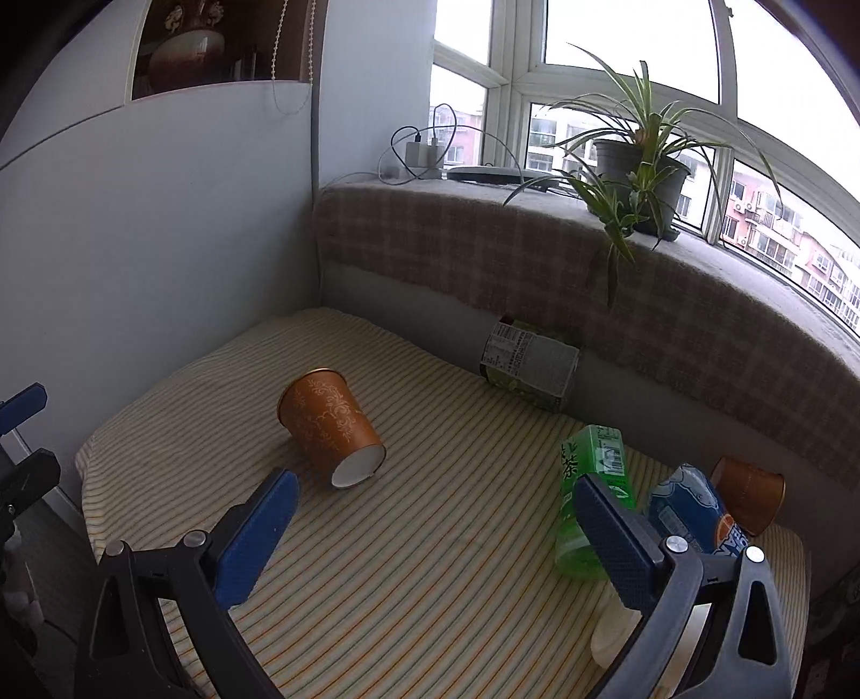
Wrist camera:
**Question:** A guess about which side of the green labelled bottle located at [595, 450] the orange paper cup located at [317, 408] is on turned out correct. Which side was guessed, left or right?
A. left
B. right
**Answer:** A. left

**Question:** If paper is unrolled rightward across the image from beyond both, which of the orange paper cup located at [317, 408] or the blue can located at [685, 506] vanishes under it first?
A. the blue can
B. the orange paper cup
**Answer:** B. the orange paper cup

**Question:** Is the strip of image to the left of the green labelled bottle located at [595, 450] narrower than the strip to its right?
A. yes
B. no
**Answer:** B. no

